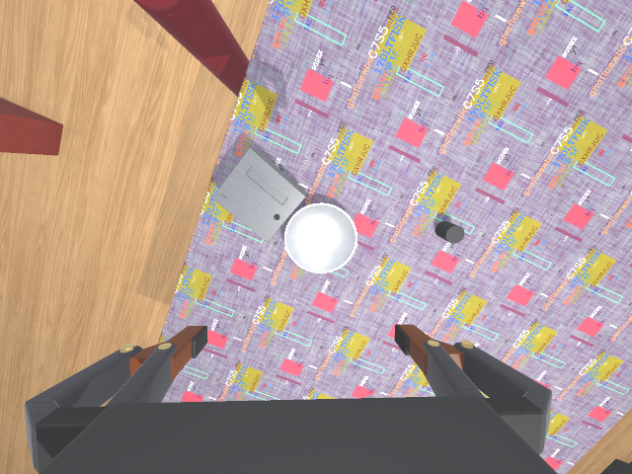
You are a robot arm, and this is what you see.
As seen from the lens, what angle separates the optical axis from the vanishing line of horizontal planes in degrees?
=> 75°
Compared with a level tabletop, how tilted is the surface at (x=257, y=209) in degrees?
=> 0°
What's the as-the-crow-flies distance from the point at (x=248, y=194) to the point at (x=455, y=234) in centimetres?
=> 32.9cm
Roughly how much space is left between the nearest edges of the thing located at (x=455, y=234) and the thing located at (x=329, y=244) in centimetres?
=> 14.1cm
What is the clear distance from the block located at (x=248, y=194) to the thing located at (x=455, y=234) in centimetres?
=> 23.1cm
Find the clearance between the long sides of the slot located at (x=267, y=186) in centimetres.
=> 1.4cm
